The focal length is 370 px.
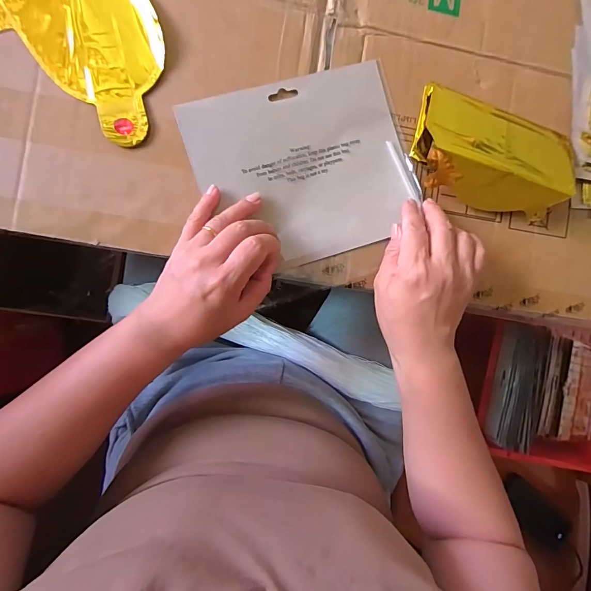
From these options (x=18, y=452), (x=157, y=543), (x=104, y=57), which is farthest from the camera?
(x=104, y=57)

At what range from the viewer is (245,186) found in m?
0.34

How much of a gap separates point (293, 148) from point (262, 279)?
0.13 meters

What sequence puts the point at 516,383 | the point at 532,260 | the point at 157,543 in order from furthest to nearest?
the point at 516,383 > the point at 532,260 > the point at 157,543

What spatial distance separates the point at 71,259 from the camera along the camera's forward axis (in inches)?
34.44

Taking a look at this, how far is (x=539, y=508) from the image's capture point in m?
0.74

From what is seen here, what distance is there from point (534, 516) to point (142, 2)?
3.303ft

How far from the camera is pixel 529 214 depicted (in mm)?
363

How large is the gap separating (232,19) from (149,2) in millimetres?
70

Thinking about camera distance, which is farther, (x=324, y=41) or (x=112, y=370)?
(x=324, y=41)

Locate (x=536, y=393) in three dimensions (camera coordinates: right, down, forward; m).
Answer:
(0.419, 0.170, 0.648)

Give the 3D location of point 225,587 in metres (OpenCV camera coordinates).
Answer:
(-0.037, 0.154, 0.196)

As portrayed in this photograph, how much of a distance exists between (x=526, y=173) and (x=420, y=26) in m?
0.18

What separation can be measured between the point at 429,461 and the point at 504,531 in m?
0.08

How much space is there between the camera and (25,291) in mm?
794

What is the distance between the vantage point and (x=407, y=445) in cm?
36.0

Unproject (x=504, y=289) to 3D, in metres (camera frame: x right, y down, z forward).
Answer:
(0.212, -0.006, 0.378)

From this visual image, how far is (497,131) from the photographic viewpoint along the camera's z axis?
1.130 feet

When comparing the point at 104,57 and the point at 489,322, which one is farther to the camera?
the point at 489,322

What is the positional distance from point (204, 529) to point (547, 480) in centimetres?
95.2

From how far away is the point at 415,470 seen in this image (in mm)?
351

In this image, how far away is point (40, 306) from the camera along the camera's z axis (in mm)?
831

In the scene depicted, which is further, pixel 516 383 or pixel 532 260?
pixel 516 383
